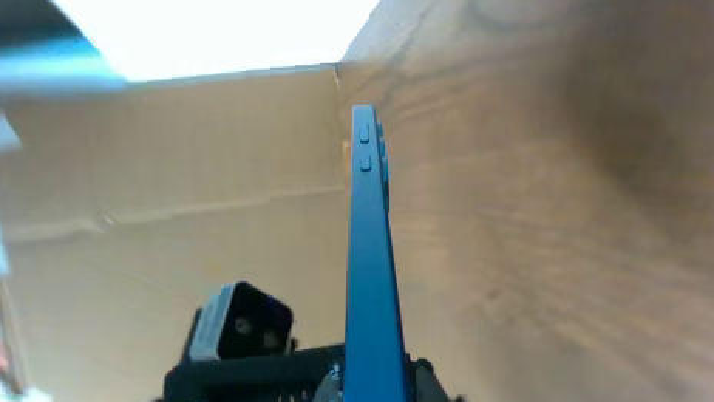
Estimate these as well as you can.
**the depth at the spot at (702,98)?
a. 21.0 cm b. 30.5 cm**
a

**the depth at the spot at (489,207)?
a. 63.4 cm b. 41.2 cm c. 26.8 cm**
b

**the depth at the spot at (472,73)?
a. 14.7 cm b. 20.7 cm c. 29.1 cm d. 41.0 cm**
d

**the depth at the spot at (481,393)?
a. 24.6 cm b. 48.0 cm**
b

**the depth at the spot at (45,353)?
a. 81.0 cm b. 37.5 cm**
a

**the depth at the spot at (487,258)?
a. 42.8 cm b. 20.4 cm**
a

